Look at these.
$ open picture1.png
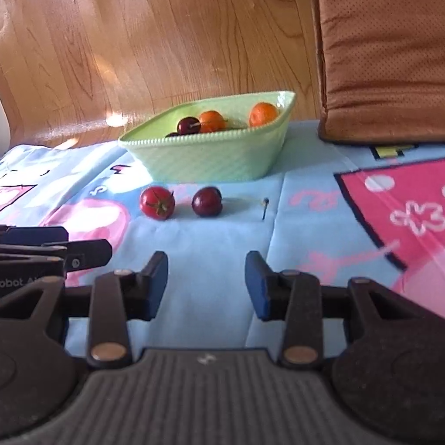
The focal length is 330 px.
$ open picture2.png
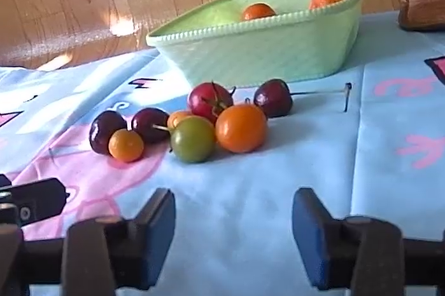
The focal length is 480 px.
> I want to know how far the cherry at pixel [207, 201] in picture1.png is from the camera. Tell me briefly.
Looks like 0.255 meters.
